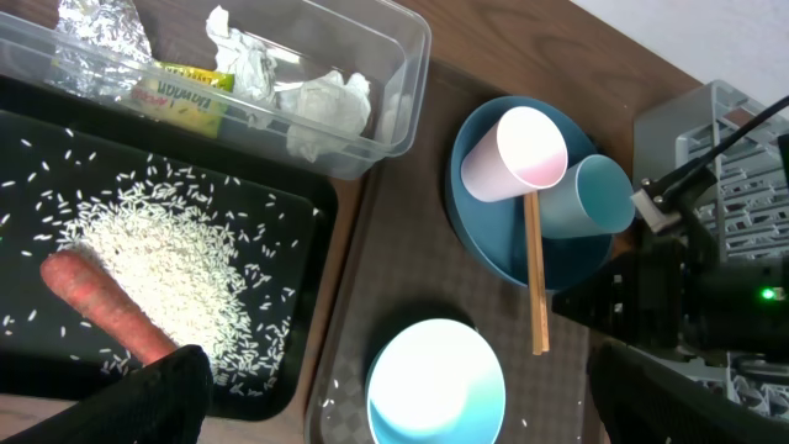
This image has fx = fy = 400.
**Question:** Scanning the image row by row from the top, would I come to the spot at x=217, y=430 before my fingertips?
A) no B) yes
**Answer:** A) no

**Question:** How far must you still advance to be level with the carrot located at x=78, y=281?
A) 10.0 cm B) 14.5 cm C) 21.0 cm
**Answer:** B) 14.5 cm

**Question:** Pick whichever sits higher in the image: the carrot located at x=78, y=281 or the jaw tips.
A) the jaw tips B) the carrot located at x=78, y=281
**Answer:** B) the carrot located at x=78, y=281

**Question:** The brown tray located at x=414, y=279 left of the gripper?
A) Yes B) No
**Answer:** B) No

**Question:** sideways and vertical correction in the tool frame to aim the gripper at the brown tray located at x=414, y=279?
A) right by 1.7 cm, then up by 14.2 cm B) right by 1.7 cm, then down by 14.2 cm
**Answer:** B) right by 1.7 cm, then down by 14.2 cm

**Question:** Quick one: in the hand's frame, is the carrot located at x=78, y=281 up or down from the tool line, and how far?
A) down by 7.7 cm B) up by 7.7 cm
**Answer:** A) down by 7.7 cm

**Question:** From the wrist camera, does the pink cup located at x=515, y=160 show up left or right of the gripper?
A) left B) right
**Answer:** B) right

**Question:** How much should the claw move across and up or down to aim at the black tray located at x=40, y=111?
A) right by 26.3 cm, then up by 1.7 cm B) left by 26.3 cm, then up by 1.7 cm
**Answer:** B) left by 26.3 cm, then up by 1.7 cm

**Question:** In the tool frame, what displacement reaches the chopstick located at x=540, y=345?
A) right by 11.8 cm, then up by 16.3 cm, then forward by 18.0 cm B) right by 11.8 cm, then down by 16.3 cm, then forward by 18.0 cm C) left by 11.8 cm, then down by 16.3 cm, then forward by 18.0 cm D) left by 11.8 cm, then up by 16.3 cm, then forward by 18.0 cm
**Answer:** B) right by 11.8 cm, then down by 16.3 cm, then forward by 18.0 cm

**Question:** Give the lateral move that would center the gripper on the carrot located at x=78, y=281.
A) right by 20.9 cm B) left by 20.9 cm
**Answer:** B) left by 20.9 cm

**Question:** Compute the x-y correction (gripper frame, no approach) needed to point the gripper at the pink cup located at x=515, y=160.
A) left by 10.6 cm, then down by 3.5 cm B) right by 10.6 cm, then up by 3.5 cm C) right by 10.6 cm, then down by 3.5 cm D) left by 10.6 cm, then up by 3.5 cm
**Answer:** C) right by 10.6 cm, then down by 3.5 cm

